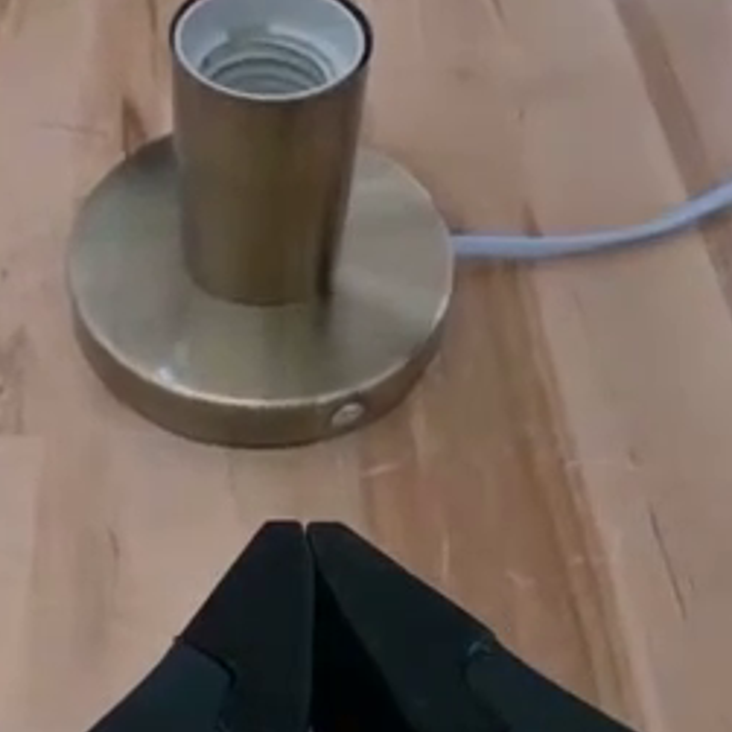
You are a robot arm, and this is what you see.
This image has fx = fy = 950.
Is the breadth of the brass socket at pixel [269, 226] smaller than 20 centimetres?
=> Yes.
